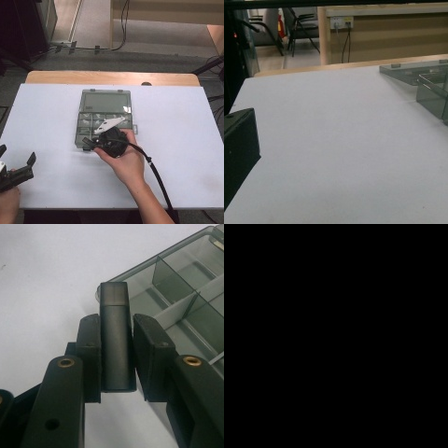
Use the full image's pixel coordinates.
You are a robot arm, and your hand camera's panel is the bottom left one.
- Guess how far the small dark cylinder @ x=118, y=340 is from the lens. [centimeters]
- roughly 10.3 cm
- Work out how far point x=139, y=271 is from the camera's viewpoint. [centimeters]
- roughly 18.0 cm
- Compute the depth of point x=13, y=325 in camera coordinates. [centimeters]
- roughly 20.1 cm
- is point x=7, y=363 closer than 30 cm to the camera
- yes
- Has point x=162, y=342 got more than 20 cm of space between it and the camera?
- no
